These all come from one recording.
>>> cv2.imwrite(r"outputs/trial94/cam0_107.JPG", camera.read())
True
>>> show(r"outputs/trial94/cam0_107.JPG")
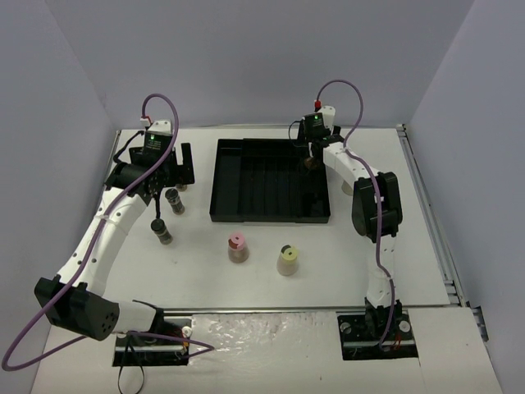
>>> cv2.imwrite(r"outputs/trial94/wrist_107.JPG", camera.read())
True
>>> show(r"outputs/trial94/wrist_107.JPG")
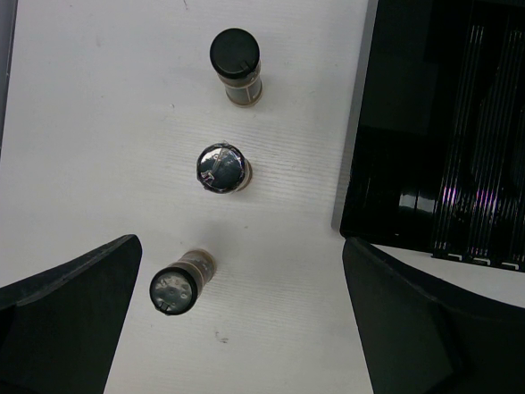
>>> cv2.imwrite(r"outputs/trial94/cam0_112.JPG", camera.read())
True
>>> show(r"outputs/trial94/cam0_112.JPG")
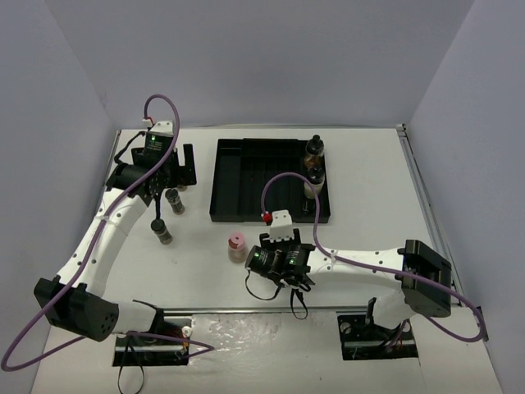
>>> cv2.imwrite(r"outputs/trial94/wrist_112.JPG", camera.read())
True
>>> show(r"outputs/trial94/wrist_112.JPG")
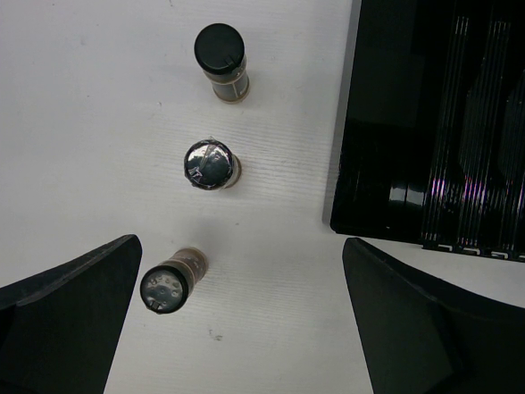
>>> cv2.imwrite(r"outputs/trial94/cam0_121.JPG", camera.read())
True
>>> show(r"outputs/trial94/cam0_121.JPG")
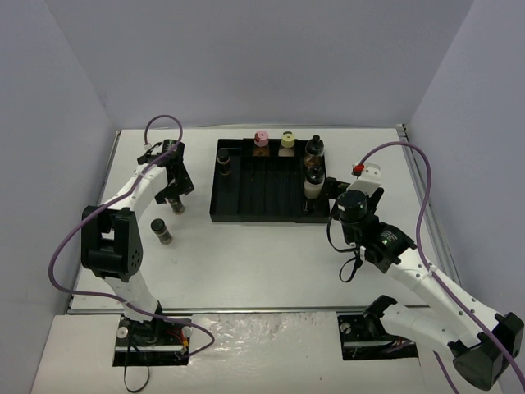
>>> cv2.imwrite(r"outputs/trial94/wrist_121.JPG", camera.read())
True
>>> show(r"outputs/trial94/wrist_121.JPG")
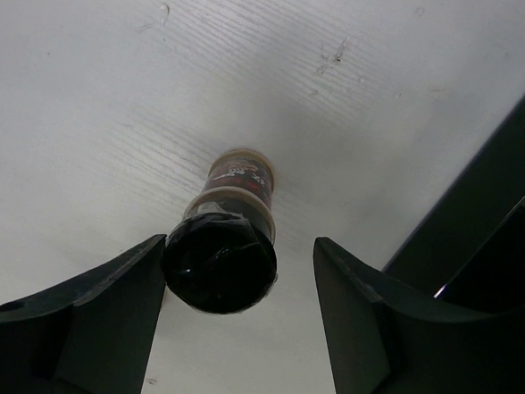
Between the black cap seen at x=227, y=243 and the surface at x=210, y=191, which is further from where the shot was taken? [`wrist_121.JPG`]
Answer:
My answer is the surface at x=210, y=191.
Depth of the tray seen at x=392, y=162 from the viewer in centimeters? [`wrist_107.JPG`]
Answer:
Around 35.8 cm.
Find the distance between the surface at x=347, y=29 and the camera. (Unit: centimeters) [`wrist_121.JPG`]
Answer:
Roughly 18.8 cm.
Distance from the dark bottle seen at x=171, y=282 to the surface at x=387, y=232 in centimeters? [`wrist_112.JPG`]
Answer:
Estimated: 20.8 cm.
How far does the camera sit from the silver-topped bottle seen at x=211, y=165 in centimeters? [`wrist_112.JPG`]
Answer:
Depth: 28.0 cm.
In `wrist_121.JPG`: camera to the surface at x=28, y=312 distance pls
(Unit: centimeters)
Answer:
The depth is 6.6 cm.
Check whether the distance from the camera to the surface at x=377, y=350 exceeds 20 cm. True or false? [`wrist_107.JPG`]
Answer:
false
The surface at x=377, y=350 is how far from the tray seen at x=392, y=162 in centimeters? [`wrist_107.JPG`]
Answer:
roughly 27.8 cm
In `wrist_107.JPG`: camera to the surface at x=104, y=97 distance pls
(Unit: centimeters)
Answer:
That's 39.2 cm.
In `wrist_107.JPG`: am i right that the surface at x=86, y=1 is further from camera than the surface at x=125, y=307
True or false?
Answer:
true
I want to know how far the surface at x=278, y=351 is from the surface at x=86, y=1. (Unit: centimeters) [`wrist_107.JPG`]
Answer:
Around 45.1 cm, point to point.
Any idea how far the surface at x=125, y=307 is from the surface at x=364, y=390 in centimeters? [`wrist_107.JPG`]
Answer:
Roughly 35.2 cm.
